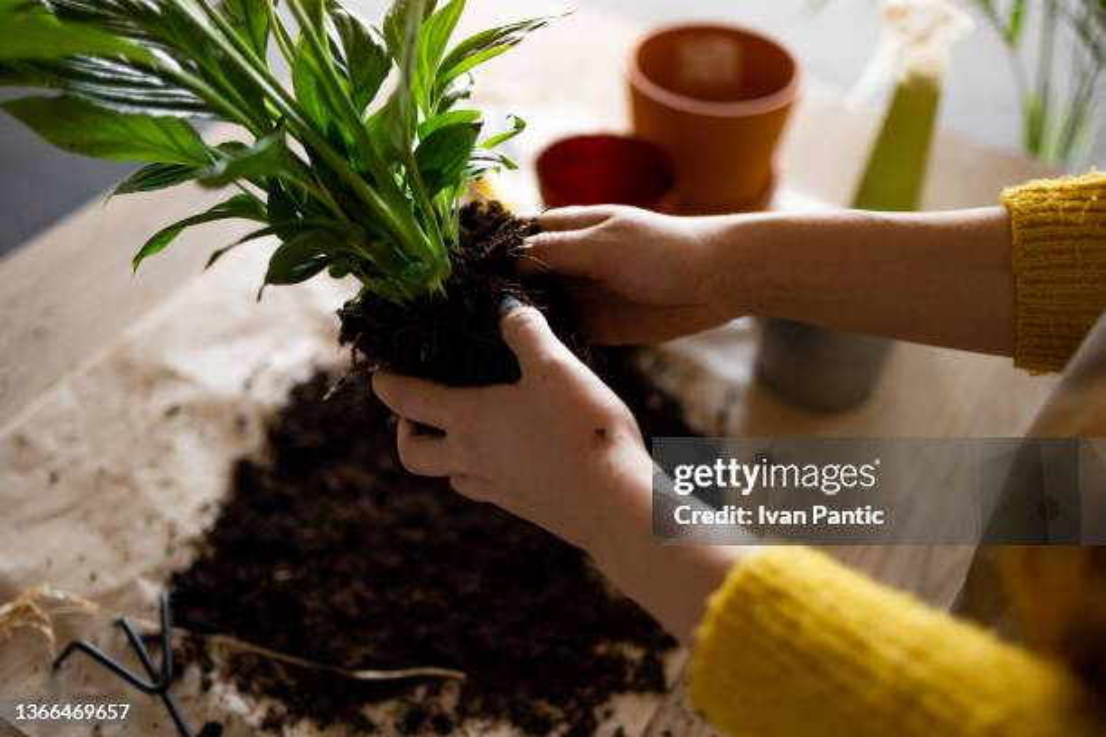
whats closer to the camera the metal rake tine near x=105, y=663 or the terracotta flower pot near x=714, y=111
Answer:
The metal rake tine.
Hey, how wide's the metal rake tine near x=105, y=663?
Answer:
Roughly 0.6 centimeters.
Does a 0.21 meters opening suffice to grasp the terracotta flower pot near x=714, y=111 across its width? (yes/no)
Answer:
Yes.
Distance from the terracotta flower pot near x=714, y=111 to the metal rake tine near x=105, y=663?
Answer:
Roughly 49.3 centimeters.
